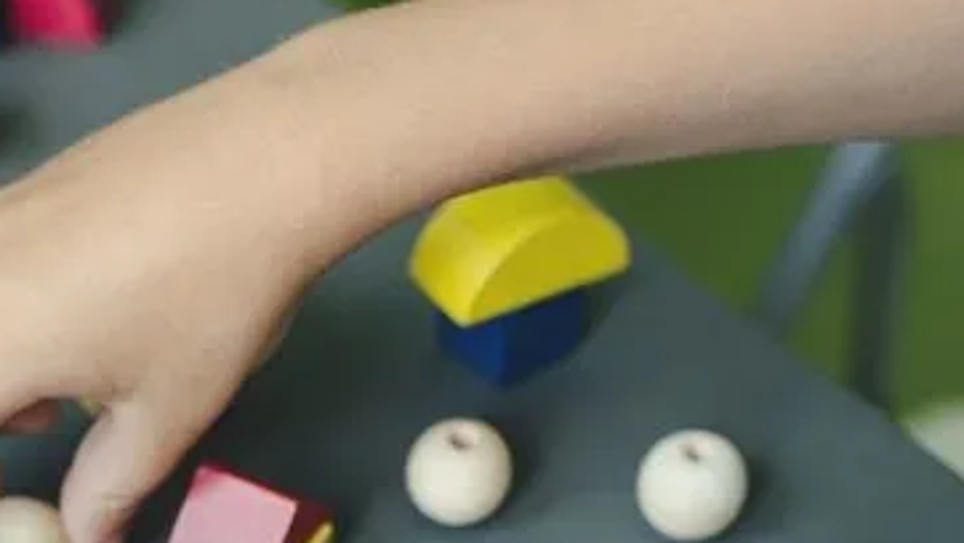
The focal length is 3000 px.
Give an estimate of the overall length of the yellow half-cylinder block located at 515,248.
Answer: 4.3 centimeters
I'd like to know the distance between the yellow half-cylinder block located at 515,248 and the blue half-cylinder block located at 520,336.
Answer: 2.3 centimeters
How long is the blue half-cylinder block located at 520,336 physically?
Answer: 3.1 centimeters
